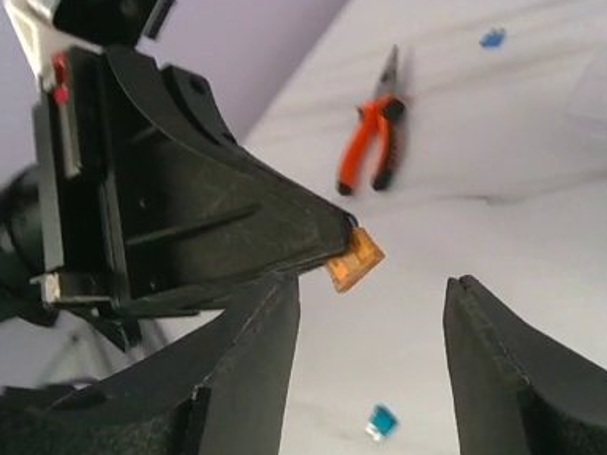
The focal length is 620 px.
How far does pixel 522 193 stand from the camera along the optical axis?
16.48 inches

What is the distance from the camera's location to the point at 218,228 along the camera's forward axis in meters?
0.22

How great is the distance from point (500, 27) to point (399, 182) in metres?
0.16

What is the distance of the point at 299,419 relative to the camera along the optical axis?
0.47 metres

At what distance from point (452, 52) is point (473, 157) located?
0.13m

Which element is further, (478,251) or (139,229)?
(478,251)

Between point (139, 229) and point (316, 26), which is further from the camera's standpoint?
point (316, 26)

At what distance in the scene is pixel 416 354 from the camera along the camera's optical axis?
1.370ft

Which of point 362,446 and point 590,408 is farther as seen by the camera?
point 362,446

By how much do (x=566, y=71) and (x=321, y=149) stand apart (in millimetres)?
262

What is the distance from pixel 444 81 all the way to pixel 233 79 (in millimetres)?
310

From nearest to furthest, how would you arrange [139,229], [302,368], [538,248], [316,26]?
1. [139,229]
2. [538,248]
3. [302,368]
4. [316,26]

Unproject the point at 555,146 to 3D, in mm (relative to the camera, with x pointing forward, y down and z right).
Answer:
(417, -57, 177)

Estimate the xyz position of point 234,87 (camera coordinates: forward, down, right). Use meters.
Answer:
(0.770, -0.171, -0.082)

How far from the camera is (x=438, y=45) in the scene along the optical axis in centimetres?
57.5

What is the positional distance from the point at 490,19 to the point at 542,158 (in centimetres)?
18.3

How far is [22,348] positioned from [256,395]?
755 mm

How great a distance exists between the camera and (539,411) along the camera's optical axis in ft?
0.22

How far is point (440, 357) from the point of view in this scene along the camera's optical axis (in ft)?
1.32

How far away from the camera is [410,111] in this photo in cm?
55.4

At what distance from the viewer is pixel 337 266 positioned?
197 millimetres

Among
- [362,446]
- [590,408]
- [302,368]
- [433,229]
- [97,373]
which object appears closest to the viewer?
[590,408]

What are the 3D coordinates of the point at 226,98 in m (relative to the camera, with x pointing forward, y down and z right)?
(0.774, -0.158, -0.092)
